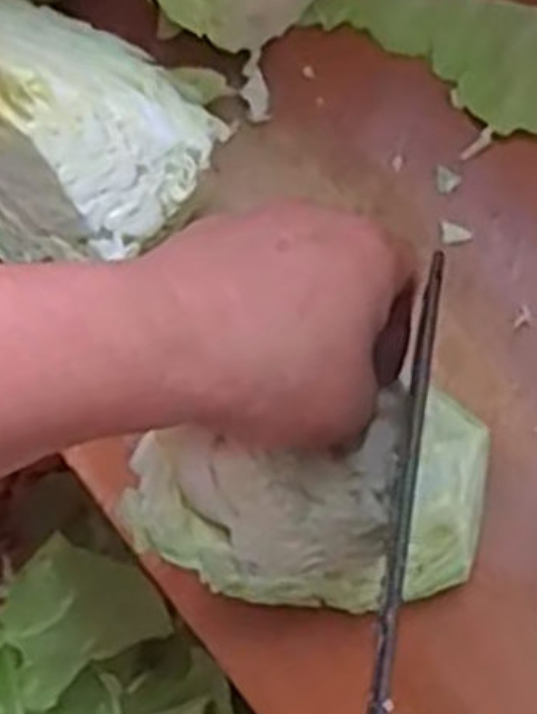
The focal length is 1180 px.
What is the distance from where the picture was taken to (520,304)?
47.0 cm

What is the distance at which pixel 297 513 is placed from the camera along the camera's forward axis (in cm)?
40.3

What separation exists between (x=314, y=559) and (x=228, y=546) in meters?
0.03

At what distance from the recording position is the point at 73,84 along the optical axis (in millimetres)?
446

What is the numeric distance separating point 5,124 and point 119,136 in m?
0.04

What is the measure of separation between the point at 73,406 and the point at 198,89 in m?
0.23

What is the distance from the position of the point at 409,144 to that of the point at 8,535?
1.137ft

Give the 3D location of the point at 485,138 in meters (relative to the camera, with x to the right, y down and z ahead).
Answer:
(0.091, -0.092, 0.489)

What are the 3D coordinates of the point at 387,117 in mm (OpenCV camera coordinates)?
(51, -102, 499)

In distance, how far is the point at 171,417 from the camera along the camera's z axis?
331mm

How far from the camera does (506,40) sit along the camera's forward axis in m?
0.50

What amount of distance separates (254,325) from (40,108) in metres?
0.16

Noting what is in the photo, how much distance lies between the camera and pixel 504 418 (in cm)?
45.8

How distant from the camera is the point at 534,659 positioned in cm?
43.3

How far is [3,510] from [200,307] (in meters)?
0.39

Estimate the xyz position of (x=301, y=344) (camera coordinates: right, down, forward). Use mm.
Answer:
(10, -4, 341)

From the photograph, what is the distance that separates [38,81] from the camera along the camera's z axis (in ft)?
1.44

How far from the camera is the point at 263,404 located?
338 mm
